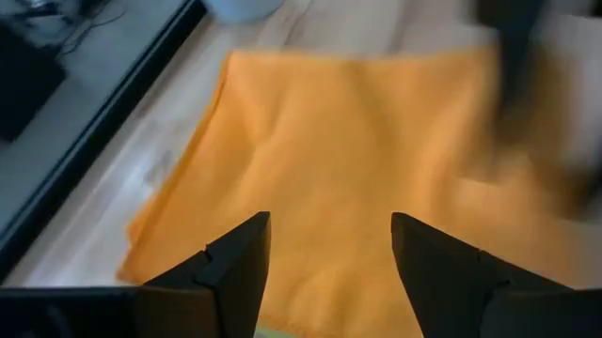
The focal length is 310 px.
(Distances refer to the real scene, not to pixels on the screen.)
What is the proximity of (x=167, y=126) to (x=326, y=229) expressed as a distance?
0.628 ft

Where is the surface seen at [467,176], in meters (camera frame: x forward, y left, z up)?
(0.184, -0.099, -0.003)

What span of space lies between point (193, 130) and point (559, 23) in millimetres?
301

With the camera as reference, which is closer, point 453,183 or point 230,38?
point 453,183

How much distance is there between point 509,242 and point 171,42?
0.362 meters

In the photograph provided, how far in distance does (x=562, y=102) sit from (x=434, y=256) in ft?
0.617

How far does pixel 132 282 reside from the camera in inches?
8.65

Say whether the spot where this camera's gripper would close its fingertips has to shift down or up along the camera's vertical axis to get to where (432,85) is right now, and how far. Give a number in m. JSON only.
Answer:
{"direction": "up", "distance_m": 0.081}

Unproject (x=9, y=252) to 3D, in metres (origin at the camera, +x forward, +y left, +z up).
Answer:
(0.263, 0.255, -0.070)

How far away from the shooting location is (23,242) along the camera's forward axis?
0.268 metres

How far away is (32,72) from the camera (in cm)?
211.7

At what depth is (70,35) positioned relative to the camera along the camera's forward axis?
2462mm

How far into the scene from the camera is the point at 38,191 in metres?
0.278

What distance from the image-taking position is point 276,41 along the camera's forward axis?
0.988 ft

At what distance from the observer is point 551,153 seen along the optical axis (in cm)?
18.1

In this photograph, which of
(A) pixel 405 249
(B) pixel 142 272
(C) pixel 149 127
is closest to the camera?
(A) pixel 405 249

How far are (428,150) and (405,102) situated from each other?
43 mm

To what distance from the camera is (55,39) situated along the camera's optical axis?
2465mm

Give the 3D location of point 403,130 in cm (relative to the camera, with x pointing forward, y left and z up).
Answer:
(21.0, -6.8, 2.8)

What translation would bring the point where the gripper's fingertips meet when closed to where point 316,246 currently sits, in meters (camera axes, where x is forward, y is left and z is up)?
(0.081, 0.002, -0.028)

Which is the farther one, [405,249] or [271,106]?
[271,106]

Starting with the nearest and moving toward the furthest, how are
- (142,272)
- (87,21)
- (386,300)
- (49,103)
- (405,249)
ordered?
1. (405,249)
2. (386,300)
3. (142,272)
4. (49,103)
5. (87,21)

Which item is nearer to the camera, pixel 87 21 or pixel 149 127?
pixel 149 127

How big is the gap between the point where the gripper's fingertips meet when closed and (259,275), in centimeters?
3.3

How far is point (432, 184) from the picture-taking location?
18.5cm

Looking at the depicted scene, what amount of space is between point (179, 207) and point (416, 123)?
18.8 centimetres

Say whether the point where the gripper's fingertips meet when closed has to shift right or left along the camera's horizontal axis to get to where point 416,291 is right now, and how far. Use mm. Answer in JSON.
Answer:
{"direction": "right", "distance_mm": 22}
